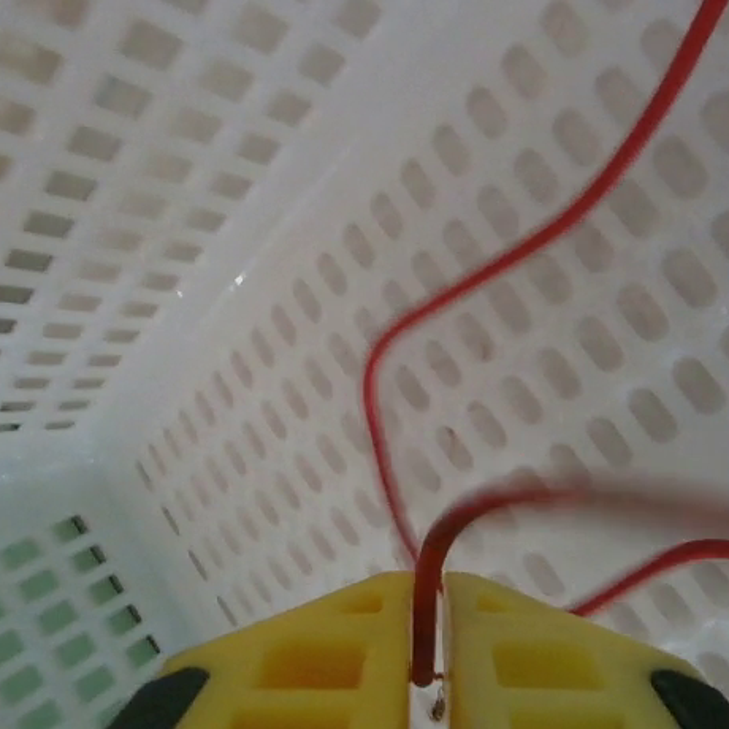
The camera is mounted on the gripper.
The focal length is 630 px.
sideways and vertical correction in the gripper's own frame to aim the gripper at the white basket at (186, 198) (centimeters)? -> left by 5.1 and up by 4.8
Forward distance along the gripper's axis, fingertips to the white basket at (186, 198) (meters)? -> 0.063
